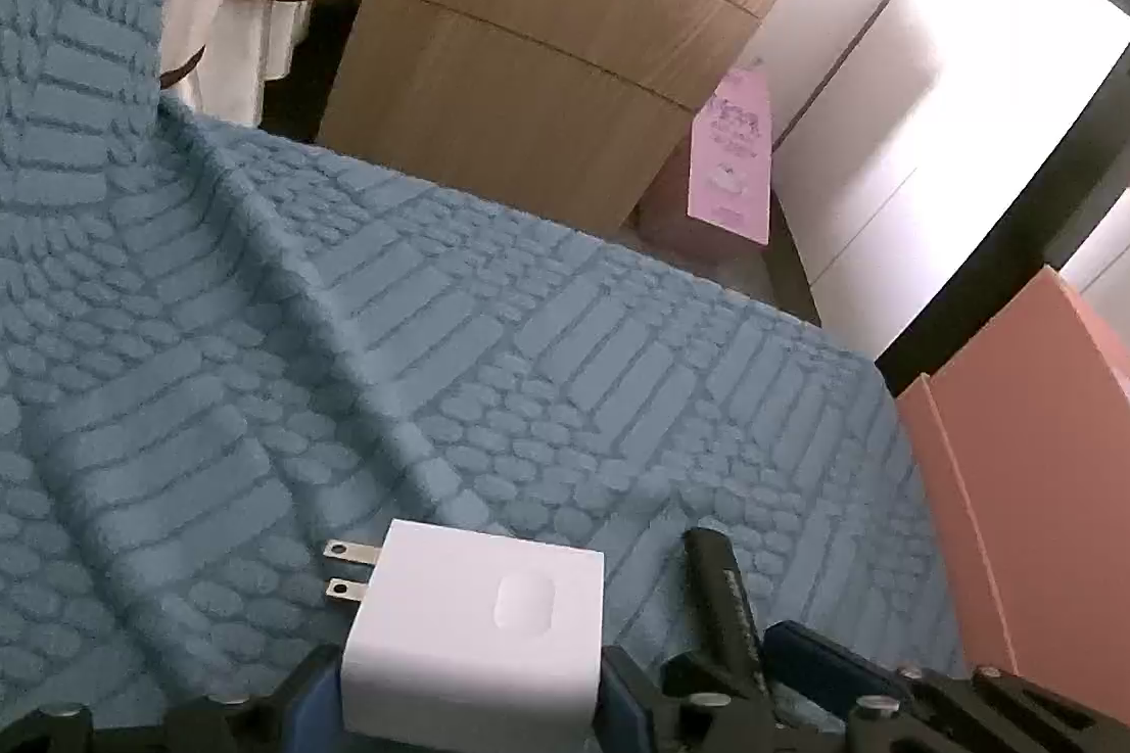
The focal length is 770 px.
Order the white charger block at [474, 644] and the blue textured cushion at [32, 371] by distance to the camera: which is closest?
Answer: The white charger block.
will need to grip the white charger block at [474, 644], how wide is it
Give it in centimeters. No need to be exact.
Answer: Approx. 5 cm.
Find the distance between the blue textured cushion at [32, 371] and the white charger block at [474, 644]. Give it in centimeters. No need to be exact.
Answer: Approx. 15 cm.
